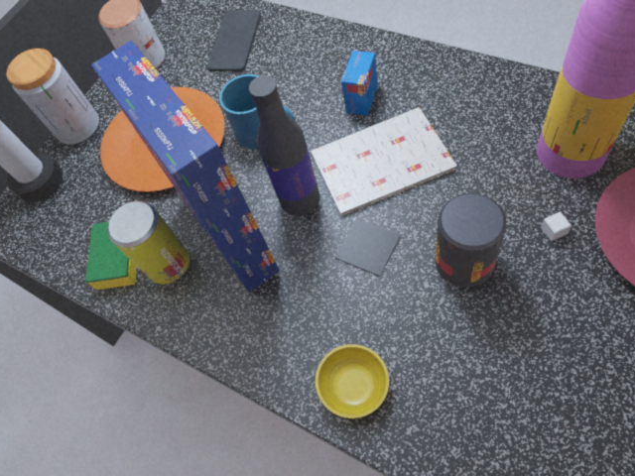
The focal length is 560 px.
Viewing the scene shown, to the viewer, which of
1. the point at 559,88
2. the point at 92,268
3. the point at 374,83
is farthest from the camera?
the point at 374,83

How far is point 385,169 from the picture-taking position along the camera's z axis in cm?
80.2

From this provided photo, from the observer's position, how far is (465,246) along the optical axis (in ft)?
2.031

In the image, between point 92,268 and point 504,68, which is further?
point 504,68

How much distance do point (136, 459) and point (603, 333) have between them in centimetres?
112.3

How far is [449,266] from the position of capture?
0.674 meters

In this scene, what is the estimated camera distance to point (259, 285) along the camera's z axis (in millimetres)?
753

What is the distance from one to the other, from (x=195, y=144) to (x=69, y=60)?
685 mm

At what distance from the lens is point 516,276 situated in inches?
27.90

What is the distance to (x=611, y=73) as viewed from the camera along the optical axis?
0.595 meters

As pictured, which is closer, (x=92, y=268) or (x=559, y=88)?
(x=559, y=88)

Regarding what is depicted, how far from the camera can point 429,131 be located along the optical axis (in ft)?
2.695

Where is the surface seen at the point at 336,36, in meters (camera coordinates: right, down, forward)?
(0.033, -0.343, 0.955)

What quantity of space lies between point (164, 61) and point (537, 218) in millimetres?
678

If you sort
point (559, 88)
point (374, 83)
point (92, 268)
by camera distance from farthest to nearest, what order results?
point (374, 83) → point (92, 268) → point (559, 88)

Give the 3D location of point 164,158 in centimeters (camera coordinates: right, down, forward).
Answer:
(-14.3, -7.4, 51.8)

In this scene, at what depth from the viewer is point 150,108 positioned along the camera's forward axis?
551 millimetres

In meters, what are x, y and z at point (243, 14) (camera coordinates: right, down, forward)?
(-0.133, -0.403, 1.006)

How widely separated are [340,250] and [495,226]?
0.214 metres

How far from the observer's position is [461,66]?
34.70 inches

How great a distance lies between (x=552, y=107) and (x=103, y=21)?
2.268 ft

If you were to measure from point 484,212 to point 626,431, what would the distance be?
0.906ft
